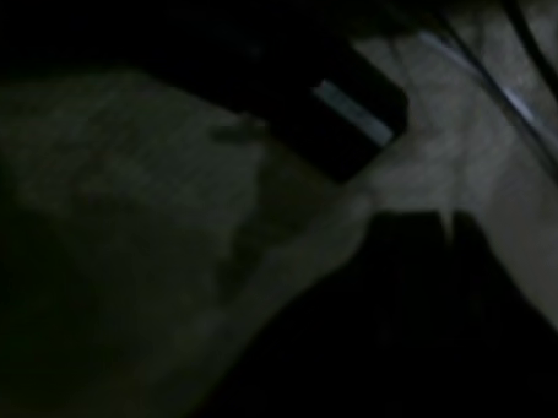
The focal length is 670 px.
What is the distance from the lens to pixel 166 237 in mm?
765

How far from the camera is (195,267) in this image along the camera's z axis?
781mm

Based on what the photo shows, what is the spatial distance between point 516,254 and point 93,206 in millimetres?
457

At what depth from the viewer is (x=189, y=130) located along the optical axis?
0.688 metres

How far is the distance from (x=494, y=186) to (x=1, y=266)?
1.851 feet

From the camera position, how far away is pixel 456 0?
565mm

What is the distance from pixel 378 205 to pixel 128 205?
0.263 metres

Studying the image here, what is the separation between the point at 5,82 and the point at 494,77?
45.4cm

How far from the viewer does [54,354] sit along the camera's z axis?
2.965 feet

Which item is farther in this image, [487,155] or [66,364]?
[66,364]

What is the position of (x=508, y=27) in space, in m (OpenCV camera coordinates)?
(0.199, -0.158, 0.565)

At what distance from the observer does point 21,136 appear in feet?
2.389

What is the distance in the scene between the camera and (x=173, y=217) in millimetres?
748

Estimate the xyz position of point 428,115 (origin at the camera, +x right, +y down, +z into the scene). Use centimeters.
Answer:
(14.4, -8.9, 63.2)

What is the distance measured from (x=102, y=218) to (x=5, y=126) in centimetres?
12.6

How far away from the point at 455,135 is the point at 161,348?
1.509ft

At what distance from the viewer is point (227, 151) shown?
0.690m

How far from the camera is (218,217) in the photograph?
0.736 m

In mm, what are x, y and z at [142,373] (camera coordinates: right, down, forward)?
(-168, 213, 894)
